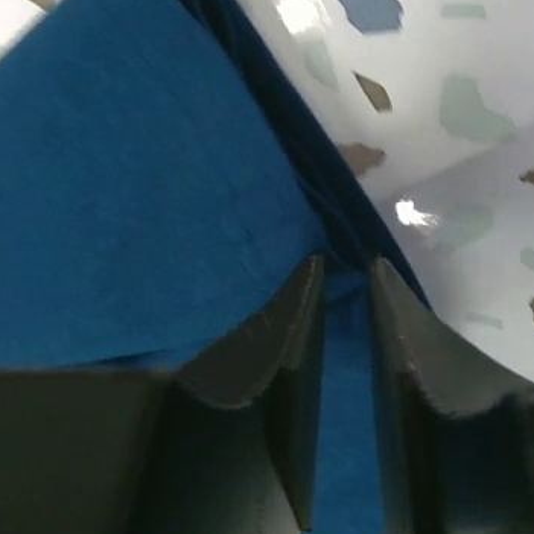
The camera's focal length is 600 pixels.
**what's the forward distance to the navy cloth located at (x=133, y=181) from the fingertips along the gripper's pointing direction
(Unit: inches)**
1.5

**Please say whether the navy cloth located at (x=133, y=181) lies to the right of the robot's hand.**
No.

